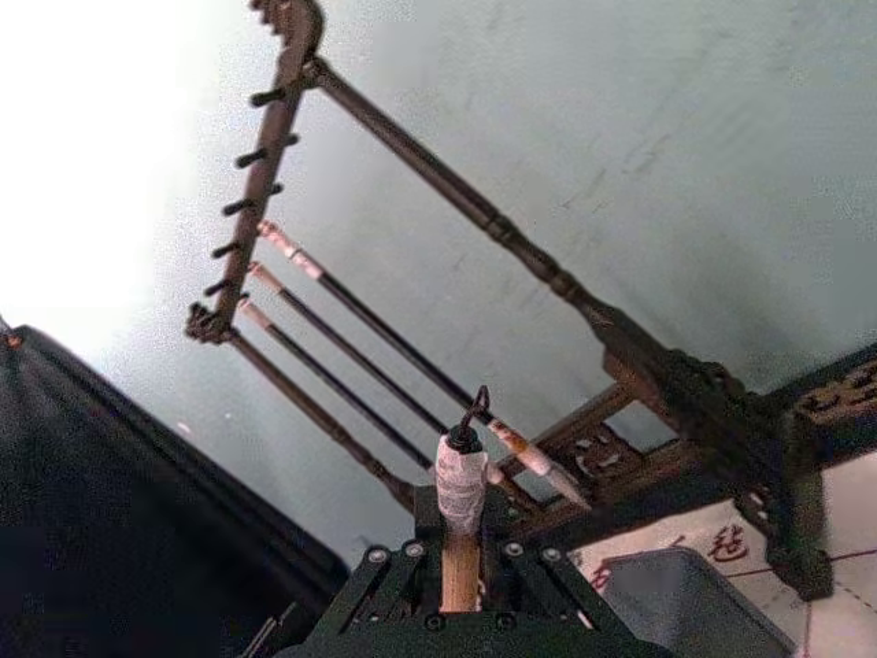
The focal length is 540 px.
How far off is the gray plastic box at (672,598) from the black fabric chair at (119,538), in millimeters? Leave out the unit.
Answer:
994
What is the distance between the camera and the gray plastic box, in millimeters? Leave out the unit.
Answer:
204
